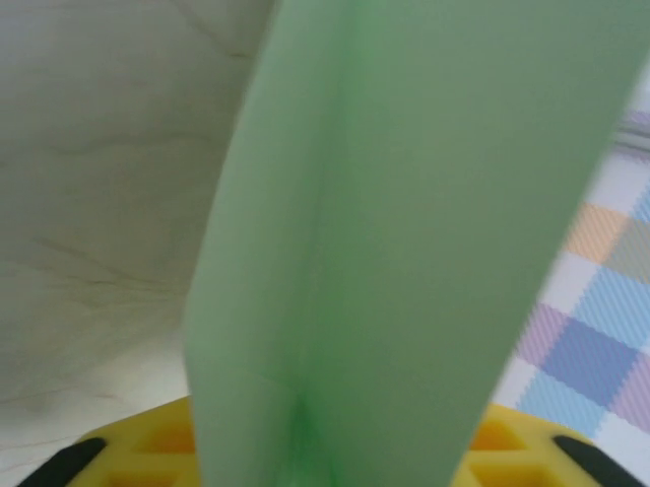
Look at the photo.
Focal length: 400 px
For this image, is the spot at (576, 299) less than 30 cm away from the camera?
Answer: No
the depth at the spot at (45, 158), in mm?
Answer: 65
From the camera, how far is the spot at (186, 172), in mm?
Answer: 86
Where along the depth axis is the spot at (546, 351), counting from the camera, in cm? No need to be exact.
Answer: 55
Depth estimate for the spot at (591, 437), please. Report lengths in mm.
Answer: 499
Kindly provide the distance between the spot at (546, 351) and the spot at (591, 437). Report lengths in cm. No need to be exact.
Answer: 11
